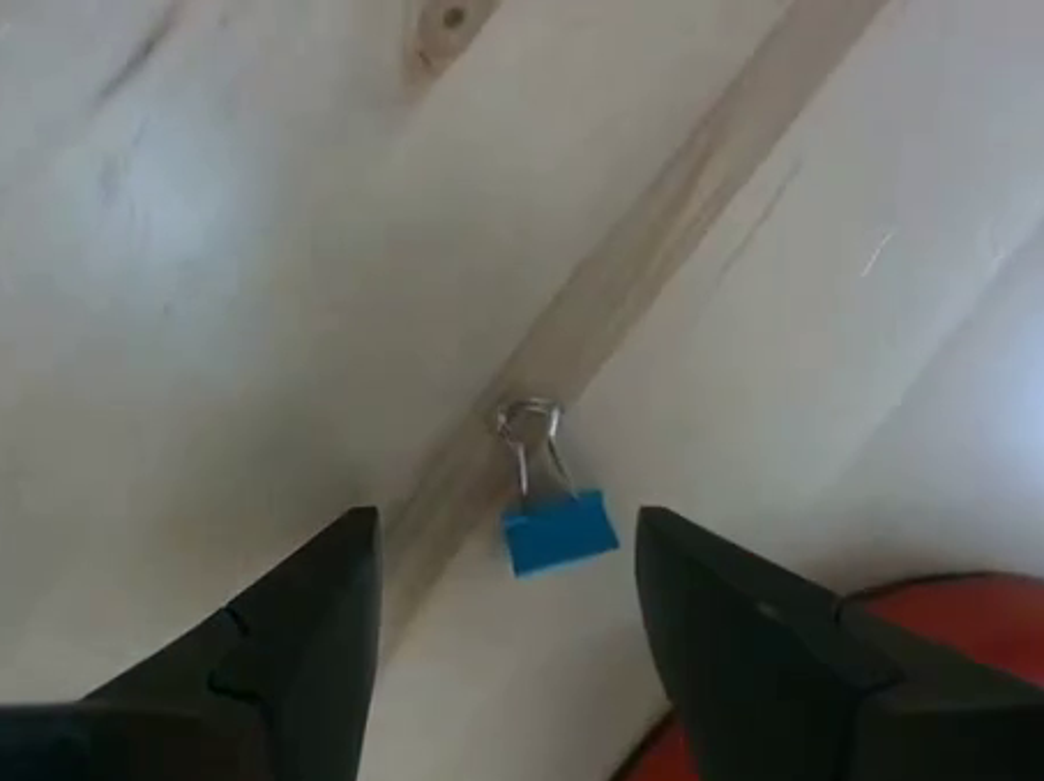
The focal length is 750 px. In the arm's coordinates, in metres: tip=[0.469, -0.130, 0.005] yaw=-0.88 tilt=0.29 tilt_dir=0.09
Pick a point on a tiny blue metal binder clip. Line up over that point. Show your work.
Tiny blue metal binder clip: at (556, 528)
Spot straight below the gripper: (521, 531)
Gap right in the picture ≈ 0.005 m
Gap up in the picture ≈ 0.000 m
Picture right, in the arm's axes = (cos(yaw), sin(yaw)) = (cos(-0.88), sin(-0.88)) = (0.637, -0.771)
Picture up, in the arm's axes = (-sin(yaw), cos(yaw)) = (0.771, 0.637)
Move = gap right × picture right + gap up × picture up = 0.005 × (0.637, -0.771) + 0.000 × (0.771, 0.637) = (0.003, -0.004) m
Goal = tip + move = (0.469, -0.130) + (0.003, -0.004) = (0.472, -0.134) m
Distance to move = √(0.003² + (-0.004)²) = 0.005 m
Lined up to begin with (within 0.02 m)? 0.005 < 0.02, so yes
